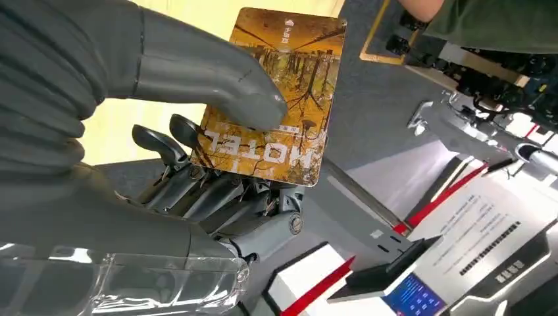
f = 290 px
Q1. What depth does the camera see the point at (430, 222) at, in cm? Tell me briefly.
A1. Looks like 588 centimetres.

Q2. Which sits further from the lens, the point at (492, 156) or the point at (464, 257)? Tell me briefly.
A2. the point at (464, 257)

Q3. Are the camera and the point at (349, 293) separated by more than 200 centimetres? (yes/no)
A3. No

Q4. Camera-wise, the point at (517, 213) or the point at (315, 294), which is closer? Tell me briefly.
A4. The point at (315, 294).

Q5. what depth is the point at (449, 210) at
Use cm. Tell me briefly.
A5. About 560 centimetres.

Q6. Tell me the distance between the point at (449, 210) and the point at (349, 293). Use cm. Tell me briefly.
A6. The distance is about 551 centimetres.

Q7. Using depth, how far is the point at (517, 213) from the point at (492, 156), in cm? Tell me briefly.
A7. ~323 centimetres

